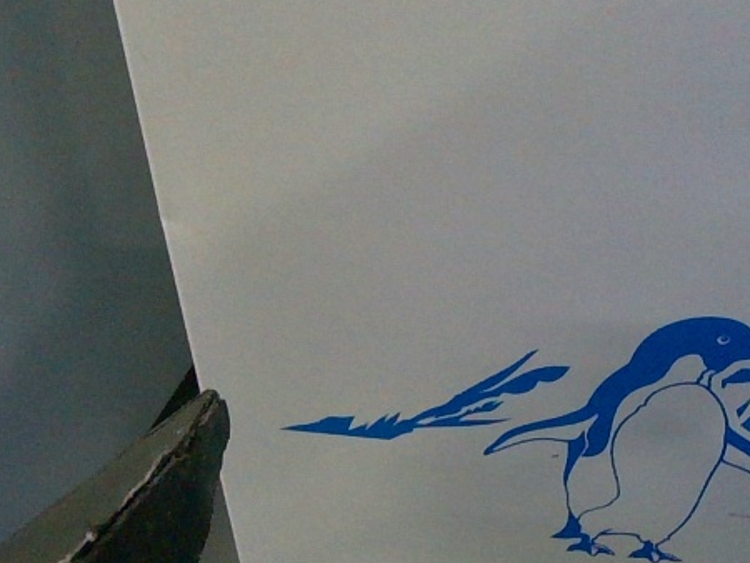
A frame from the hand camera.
How far must you still advance to be level with the blue penguin drawing @ <604, 453>? [centimetres] Use a full sentence.
The remaining forward travel before the fingers are even with the blue penguin drawing @ <604, 453> is 11 cm.
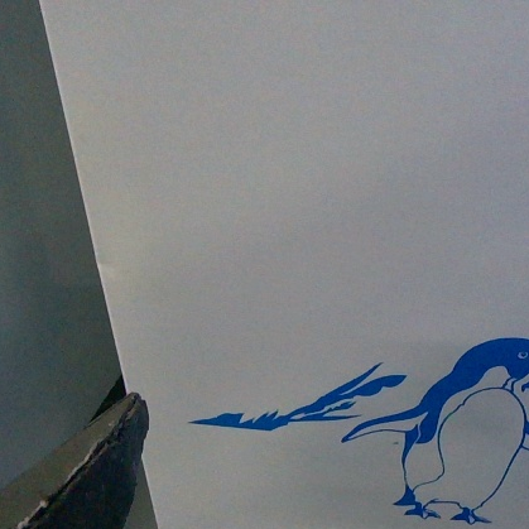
How far must you still advance to be level with the blue penguin drawing @ <466, 489>? [centimetres] Use a full sentence.
The remaining forward travel before the fingers are even with the blue penguin drawing @ <466, 489> is 10 cm.
